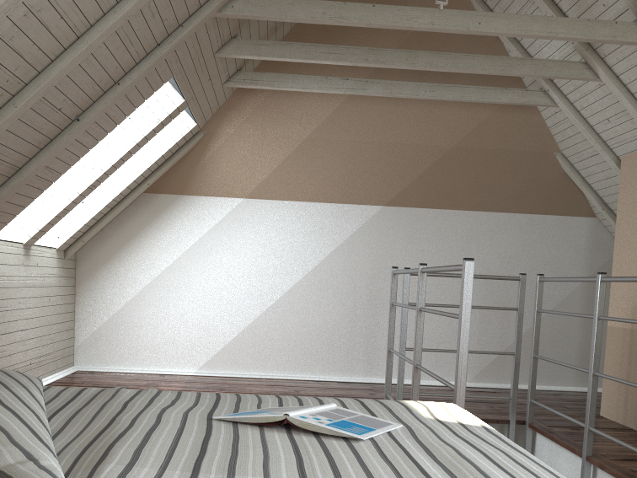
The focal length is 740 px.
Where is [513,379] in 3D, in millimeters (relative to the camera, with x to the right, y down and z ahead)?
(1093, 784, 4085)

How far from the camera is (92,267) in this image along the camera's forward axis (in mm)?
5337

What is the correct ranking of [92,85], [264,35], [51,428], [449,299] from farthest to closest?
[449,299], [264,35], [92,85], [51,428]

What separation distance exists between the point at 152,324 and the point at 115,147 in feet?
5.06

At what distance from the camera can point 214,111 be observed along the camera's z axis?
502cm

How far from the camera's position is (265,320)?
538cm

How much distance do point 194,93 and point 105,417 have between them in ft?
10.9

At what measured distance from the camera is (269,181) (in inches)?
211

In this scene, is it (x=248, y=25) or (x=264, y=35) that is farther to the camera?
(x=264, y=35)

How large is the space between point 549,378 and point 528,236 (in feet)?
3.53

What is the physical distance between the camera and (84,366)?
5285 millimetres

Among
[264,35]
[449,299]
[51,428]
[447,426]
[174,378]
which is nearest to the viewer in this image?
[51,428]

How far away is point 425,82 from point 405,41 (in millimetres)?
299

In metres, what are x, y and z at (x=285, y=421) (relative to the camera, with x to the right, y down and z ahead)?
(-0.06, 0.31, 1.23)

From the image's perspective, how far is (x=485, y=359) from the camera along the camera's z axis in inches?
215

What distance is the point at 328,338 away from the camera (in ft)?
17.7

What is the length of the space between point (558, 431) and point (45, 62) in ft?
9.73

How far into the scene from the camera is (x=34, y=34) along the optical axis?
247 centimetres

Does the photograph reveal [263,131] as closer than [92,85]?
No

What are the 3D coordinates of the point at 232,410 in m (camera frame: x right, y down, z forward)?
(-0.17, 0.33, 1.40)

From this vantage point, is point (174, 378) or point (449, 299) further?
point (449, 299)

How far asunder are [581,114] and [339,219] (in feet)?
5.76

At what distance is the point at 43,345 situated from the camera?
4.58 m
